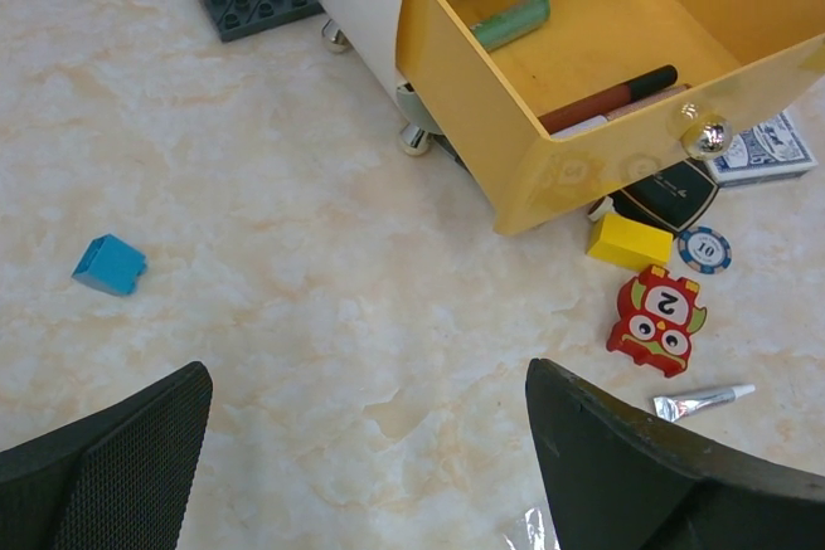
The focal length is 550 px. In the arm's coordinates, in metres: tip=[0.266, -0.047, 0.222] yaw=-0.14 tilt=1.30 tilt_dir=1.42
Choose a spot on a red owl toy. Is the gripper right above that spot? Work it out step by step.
Red owl toy: pixel (660, 315)
Where the gripper would land: (355, 474)
Offset right in the picture ~ 0.207 m
Offset up in the picture ~ 0.102 m
Picture right, in the arm's axes = (cos(yaw), sin(yaw)) = (cos(-0.14), sin(-0.14)) = (0.990, -0.140)
Picture up, in the arm's axes = (-sin(yaw), cos(yaw)) = (0.140, 0.990)
Move = offset right * picture right + offset up * picture up = 0.207 * (0.990, -0.140) + 0.102 * (0.140, 0.990) = (0.219, 0.072) m
Target = tip + move = (0.266, -0.047) + (0.219, 0.072) = (0.485, 0.025) m
Length of the move = sqrt(0.219**2 + 0.072**2) = 0.231 m
Lined up (within 0.02 m)? 0.231 >= 0.02, so no
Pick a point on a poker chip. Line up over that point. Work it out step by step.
Poker chip: pixel (705, 252)
Where the gripper would land: (355, 474)
Offset right in the picture ~ 0.263 m
Offset up in the picture ~ 0.159 m
Picture right, in the arm's axes = (cos(yaw), sin(yaw)) = (cos(-0.14), sin(-0.14)) = (0.990, -0.140)
Picture up, in the arm's axes = (-sin(yaw), cos(yaw)) = (0.140, 0.990)
Move = offset right * picture right + offset up * picture up = 0.263 * (0.990, -0.140) + 0.159 * (0.140, 0.990) = (0.283, 0.121) m
Target = tip + move = (0.266, -0.047) + (0.283, 0.121) = (0.549, 0.074) m
Length of the move = sqrt(0.283**2 + 0.121**2) = 0.308 m
Lined up before moving (within 0.02 m)? 0.308 >= 0.02, so no
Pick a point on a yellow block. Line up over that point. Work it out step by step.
Yellow block: pixel (631, 244)
Where the gripper would land: (355, 474)
Offset right in the picture ~ 0.194 m
Offset up in the picture ~ 0.153 m
Picture right, in the arm's axes = (cos(yaw), sin(yaw)) = (cos(-0.14), sin(-0.14)) = (0.990, -0.140)
Picture up, in the arm's axes = (-sin(yaw), cos(yaw)) = (0.140, 0.990)
Move = offset right * picture right + offset up * picture up = 0.194 * (0.990, -0.140) + 0.153 * (0.140, 0.990) = (0.213, 0.124) m
Target = tip + move = (0.266, -0.047) + (0.213, 0.124) = (0.479, 0.077) m
Length of the move = sqrt(0.213**2 + 0.124**2) = 0.246 m
Lined up before moving (within 0.02 m)? 0.246 >= 0.02, so no
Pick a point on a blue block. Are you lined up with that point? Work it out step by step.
Blue block: pixel (112, 264)
Where the gripper would land: (355, 474)
Offset right in the picture ~ -0.164 m
Offset up in the picture ~ 0.130 m
Picture right, in the arm's axes = (cos(yaw), sin(yaw)) = (cos(-0.14), sin(-0.14)) = (0.990, -0.140)
Picture up, in the arm's axes = (-sin(yaw), cos(yaw)) = (0.140, 0.990)
Move = offset right * picture right + offset up * picture up = -0.164 * (0.990, -0.140) + 0.130 * (0.140, 0.990) = (-0.144, 0.152) m
Target = tip + move = (0.266, -0.047) + (-0.144, 0.152) = (0.122, 0.105) m
Length of the move = sqrt((-0.144)**2 + 0.152**2) = 0.209 m
Lined up (within 0.02 m)? 0.209 >= 0.02, so no
